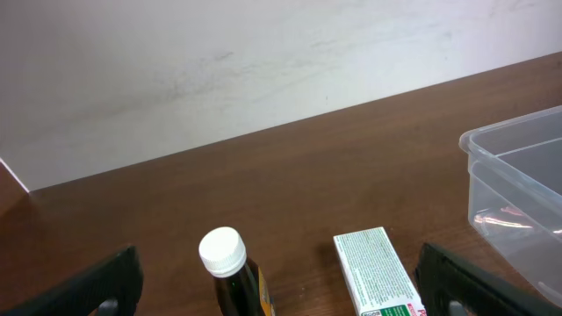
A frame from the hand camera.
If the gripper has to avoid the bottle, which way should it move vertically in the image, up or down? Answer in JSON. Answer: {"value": "up"}
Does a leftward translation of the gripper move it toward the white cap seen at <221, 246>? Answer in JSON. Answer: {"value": true}
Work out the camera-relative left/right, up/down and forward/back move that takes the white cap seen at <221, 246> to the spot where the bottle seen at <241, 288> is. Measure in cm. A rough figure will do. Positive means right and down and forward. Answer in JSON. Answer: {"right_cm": 1, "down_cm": 3, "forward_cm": 1}
